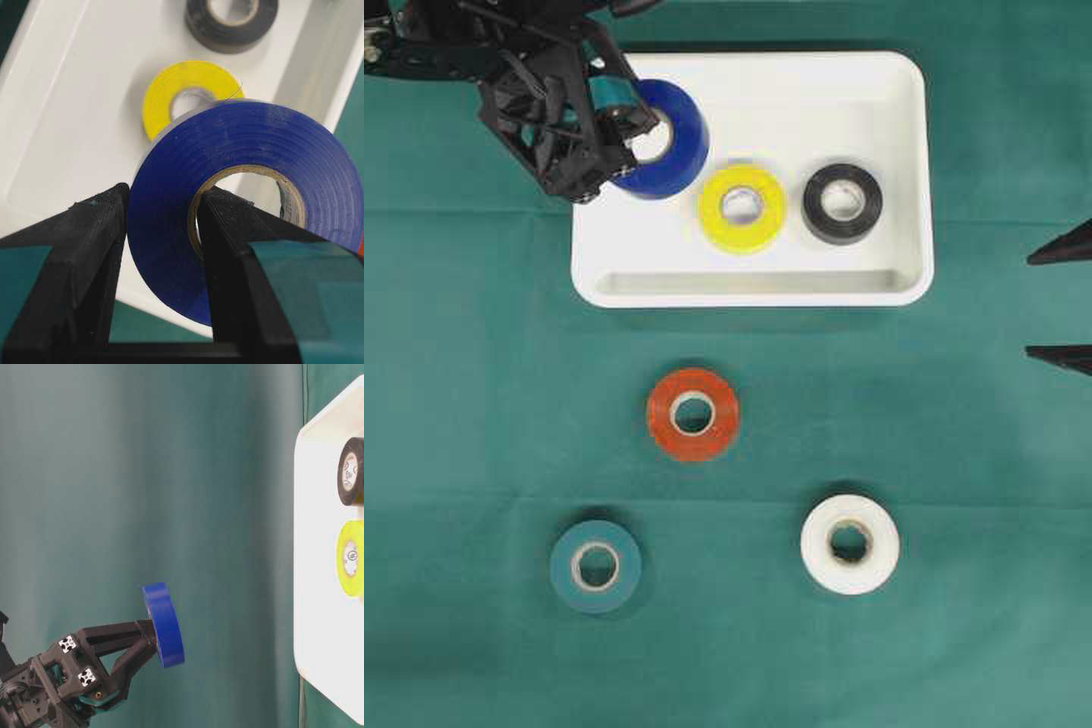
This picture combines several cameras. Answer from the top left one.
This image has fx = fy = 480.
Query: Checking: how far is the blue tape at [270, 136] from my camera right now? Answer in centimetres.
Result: 14.2 centimetres
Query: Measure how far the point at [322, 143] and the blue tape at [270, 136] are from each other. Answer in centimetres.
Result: 1.5 centimetres
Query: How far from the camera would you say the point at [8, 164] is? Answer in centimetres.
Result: 34.6 centimetres
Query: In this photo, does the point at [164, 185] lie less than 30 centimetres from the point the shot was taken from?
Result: yes
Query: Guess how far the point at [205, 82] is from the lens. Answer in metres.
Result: 0.343 metres
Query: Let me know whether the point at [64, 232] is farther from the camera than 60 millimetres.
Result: yes
